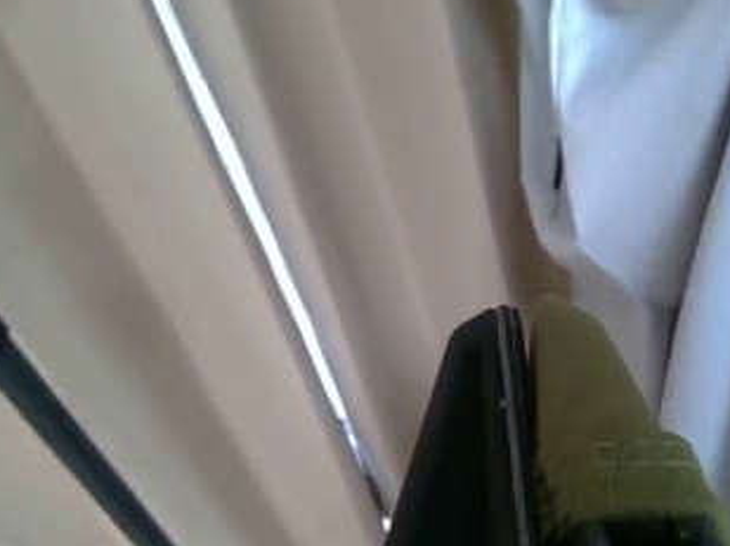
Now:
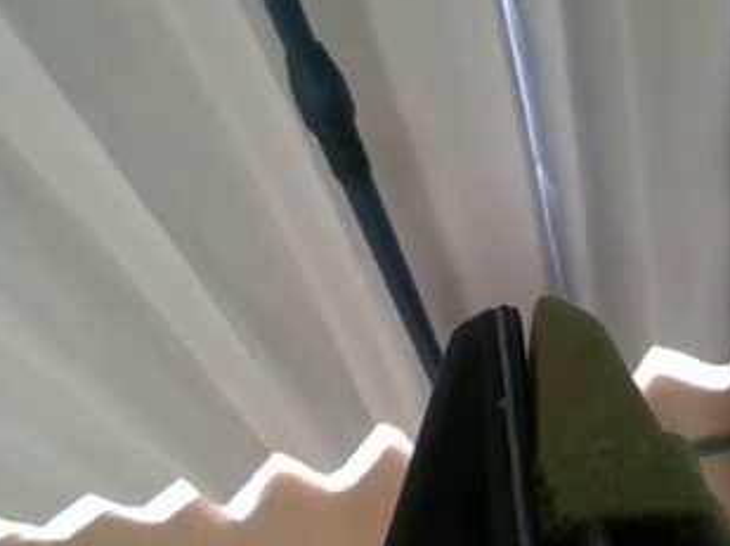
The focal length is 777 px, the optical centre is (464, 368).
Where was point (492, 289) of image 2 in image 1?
[276, 445]
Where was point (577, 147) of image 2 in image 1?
[337, 290]
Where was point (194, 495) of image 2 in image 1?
out of view
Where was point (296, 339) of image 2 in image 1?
[47, 530]
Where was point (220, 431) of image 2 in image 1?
out of view
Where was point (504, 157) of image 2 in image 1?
[255, 306]
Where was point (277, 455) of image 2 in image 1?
out of view
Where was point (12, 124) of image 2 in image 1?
out of view
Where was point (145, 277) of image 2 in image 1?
out of view
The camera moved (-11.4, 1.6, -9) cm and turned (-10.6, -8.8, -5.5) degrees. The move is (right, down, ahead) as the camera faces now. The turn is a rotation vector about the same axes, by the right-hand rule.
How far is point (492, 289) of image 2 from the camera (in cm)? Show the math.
In image 1: (276, 445)
Lens distortion: small
Without the rotation = (276, 445) rotated by (10.6, 8.8, 5.5) degrees = (399, 288)
Parallax in x = 399 - 492 = -93 px
Pixels from centre = 399 - 464 = -65 px
Depth = (focal length · move right - pixels from centre · move ahead) / parallax = (777 · (-11.4) - (-65) · (-9)) / (-93) = (-8857.8 - 585) / (-93) = -9442.8 / (-93) = 101.5 cm
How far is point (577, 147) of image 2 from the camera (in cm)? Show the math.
In image 1: (337, 290)
Lens distortion: small
Without the rotation = (337, 290) rotated by (10.6, 8.8, 5.5) degrees = (470, 136)
Parallax in x = 470 - 577 = -107 px
Pixels from centre = 470 - 464 = 6 px
Depth = (focal length · move right - pixels from centre · move ahead) / parallax = (777 · (-11.4) - 6 · (-9)) / (-107) = (-8857.8 - (-54)) / (-107) = -8803.8 / (-107) = 82.3 cm
